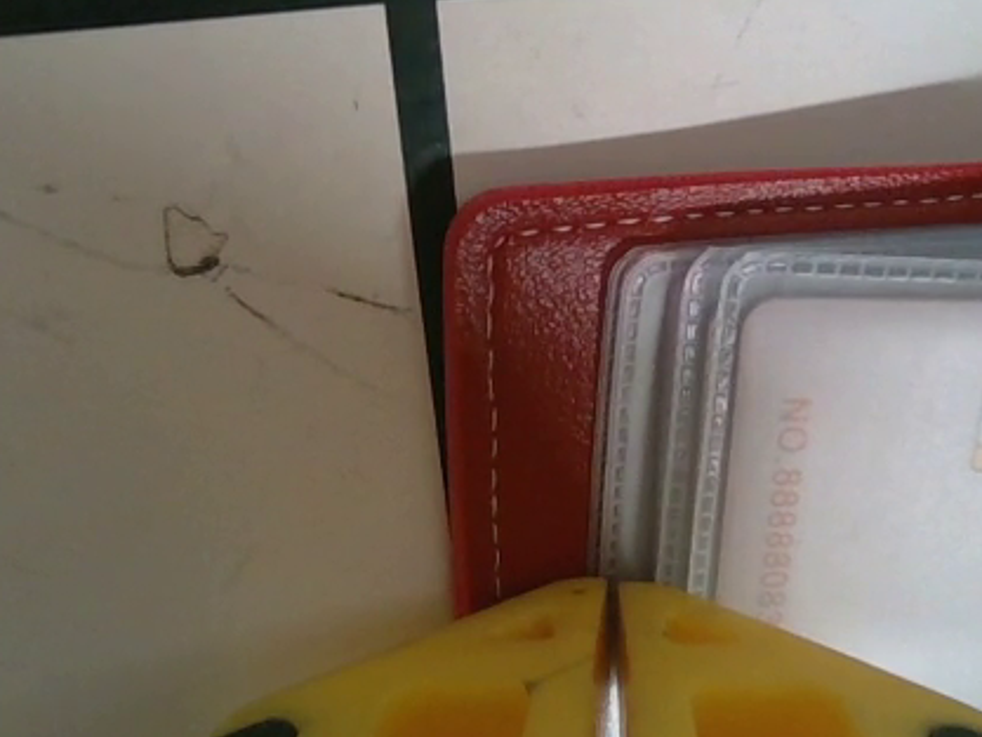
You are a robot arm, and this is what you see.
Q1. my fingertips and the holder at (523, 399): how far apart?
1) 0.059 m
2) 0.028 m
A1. 2

